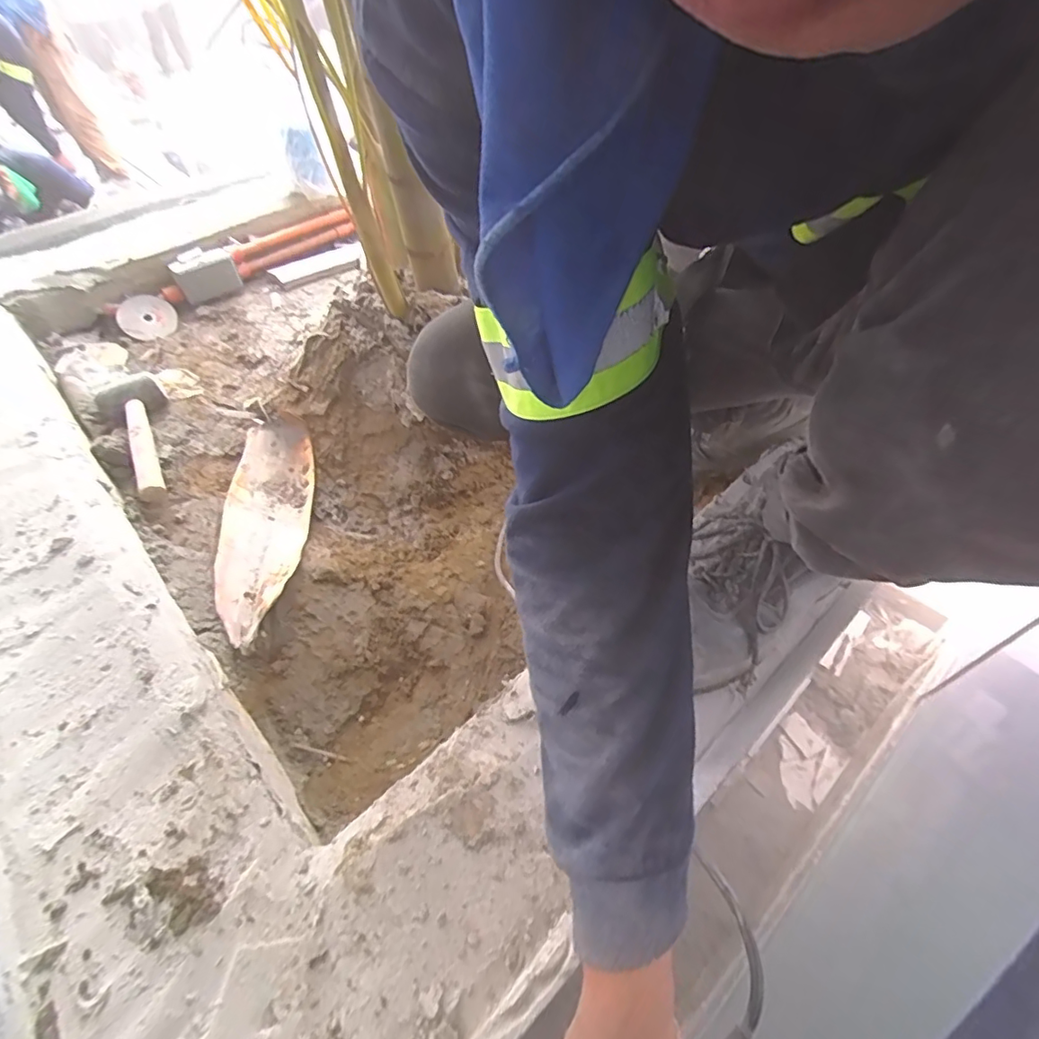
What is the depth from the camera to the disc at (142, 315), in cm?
109.3
